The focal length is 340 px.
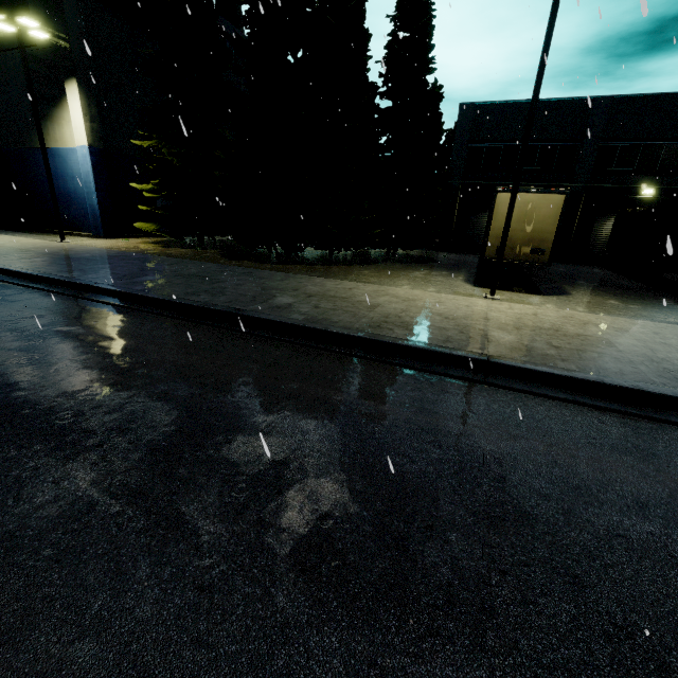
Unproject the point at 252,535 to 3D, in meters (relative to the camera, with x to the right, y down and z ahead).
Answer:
(-0.70, 1.60, 2.76)

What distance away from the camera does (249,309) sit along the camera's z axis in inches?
313

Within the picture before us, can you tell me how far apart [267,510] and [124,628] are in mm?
1173

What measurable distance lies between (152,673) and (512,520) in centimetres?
286

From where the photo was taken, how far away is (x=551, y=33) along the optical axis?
29.6 feet

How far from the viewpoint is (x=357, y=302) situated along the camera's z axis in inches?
363

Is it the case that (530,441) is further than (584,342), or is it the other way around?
(584,342)

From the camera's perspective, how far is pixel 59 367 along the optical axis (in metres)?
5.30

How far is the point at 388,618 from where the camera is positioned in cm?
225

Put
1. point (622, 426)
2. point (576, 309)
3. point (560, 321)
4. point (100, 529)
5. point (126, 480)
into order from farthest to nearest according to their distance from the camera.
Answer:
point (576, 309) → point (560, 321) → point (622, 426) → point (126, 480) → point (100, 529)

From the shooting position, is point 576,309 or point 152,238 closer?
point 576,309

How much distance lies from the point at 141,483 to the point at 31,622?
3.81ft

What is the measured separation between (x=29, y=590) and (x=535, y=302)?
12.8 meters

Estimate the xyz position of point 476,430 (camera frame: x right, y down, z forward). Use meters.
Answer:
(1.75, 1.17, 4.34)

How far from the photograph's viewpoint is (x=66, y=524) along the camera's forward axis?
9.04 ft

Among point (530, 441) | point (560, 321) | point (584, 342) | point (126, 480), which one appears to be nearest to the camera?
point (126, 480)

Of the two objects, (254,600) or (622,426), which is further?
(622,426)

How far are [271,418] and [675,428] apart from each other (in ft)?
18.0

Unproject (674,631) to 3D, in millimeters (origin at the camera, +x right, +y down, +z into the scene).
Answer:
(2251, 1966, 2275)

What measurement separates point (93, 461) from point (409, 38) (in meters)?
22.4

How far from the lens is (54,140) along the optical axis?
69.4ft

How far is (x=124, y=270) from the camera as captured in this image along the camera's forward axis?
11.5 metres

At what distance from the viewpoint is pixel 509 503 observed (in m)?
3.23
